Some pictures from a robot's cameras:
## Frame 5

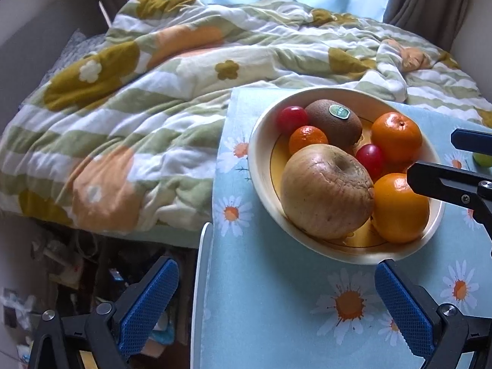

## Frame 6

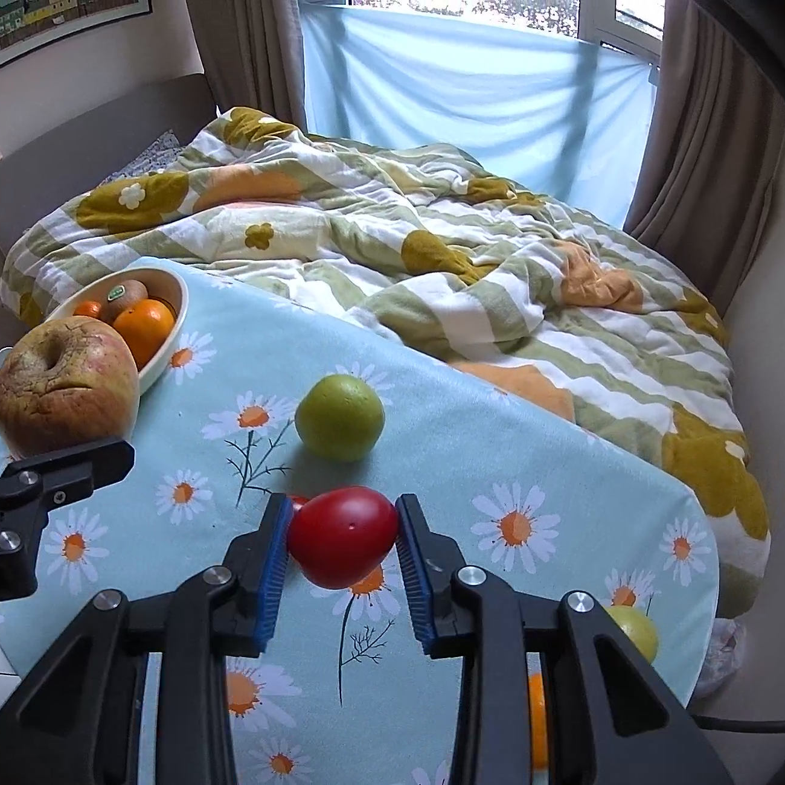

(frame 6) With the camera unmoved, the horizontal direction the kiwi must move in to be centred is right.
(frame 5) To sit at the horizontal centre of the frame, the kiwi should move left.
